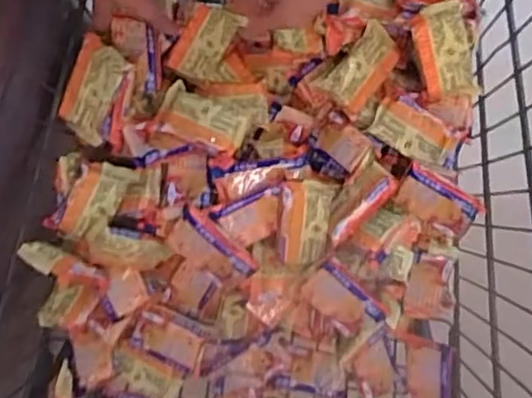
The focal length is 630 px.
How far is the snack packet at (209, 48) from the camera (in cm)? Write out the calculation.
Opposite edges: (220, 5), (188, 81)
Physical span ≈ 7.6 cm
Apparent span = √((220 - 188)² + (81 - 5)²) = 82 px
Distance from the camera = focal length · physical span / apparent span = 630 · 7.6 / 82 = 58.4 cm
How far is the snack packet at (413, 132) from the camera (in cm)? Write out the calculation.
Opposite edges: (377, 107), (454, 159)
Physical span ≈ 7.9 cm
Apparent span = √((454 - 377)² + (159 - 107)²) = 93 px
Distance from the camera = focal length · physical span / apparent span = 630 · 7.9 / 93 = 53.5 cm
